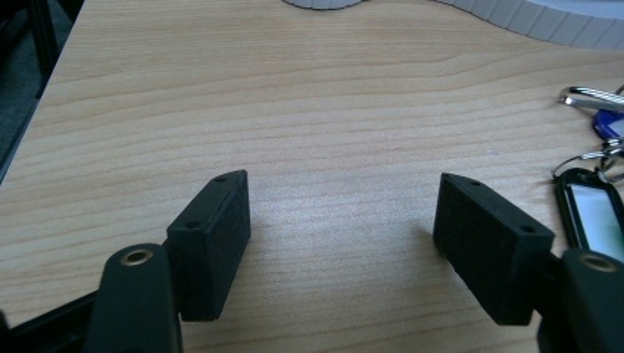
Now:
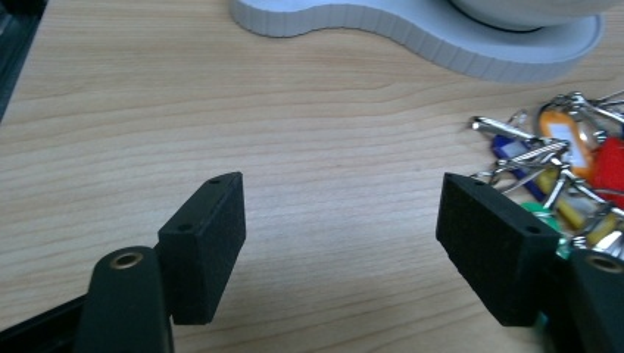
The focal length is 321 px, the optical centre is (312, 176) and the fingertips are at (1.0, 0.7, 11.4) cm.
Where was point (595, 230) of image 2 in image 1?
out of view
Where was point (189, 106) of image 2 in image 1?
[226, 85]
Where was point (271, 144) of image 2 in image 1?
[317, 125]
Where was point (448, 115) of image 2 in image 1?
[531, 89]
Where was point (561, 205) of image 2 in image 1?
out of view
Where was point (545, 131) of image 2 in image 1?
out of view
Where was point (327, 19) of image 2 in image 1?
out of view
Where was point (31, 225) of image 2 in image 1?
[58, 211]
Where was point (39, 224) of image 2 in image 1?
[66, 210]
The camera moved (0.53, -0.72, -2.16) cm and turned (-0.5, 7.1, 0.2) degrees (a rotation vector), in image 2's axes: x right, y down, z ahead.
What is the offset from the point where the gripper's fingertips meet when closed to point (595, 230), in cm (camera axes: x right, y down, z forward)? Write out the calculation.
Match in image 1: out of view, so can't triangulate
Depth by eye ≈ 13.9 cm
Right of the camera ≈ 12.4 cm
Down from the camera ≈ 2.3 cm
From the fingertips = (right, down, depth) - fingertips = (12.4, 2.3, 13.9) - (1.0, 0.7, 11.4) = (11.4, 1.6, 2.5) cm
Would closing now pinch that exact spot? no
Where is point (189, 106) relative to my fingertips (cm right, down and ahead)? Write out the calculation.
Match in image 1: (226, 85)
Lens distortion: small
Without the rotation = (226, 85) rotated by (0.5, -7.1, -0.2) degrees = (181, 78)
Shift in y = 78 - 106 = -28 px
Pixels from centre = 78 - 176 = -98 px
Depth = (focal length × move down - pixels from centre × move ahead) / shift = (321 × (-0.72) - (-98) × (-2.16)) / (-28) = (-231.12 - 211.68) / (-28) = -442.8 / (-28) = 15.8 cm
Right of the camera = (x - centre x) × depth / focal length = (189 - 312) × 15.8 / 321 = -6.1 cm
Down from the camera = (y - centre y) × depth / focal length = (106 - 176) × 15.8 / 321 = -3.4 cm
From the fingertips = (right, down, depth) - fingertips = (-6.1, -3.4, 15.8) - (1.0, 0.7, 11.4) = (-7.1, -4.1, 4.4) cm
Would closing now pinch that exact spot? no
